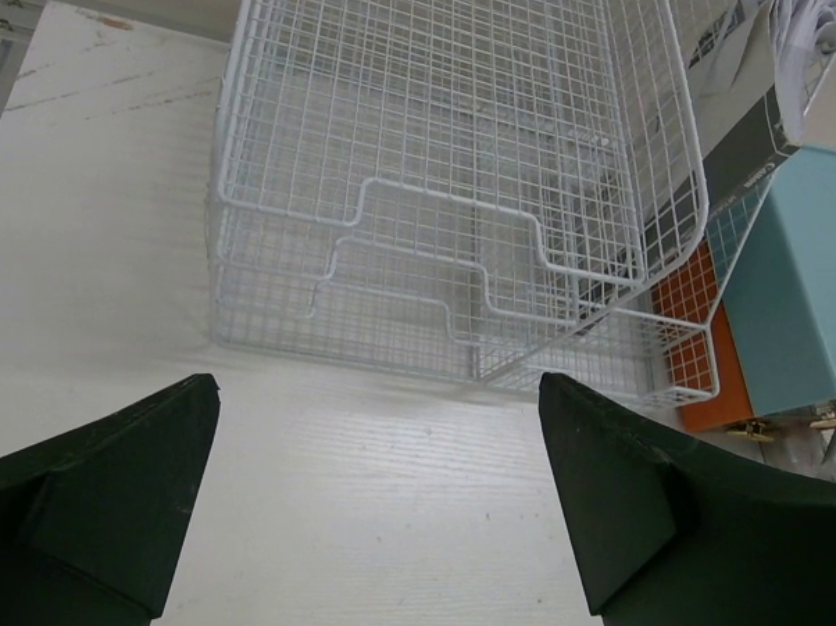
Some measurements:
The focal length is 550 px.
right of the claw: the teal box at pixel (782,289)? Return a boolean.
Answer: true
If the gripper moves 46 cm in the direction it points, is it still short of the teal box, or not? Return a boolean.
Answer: false
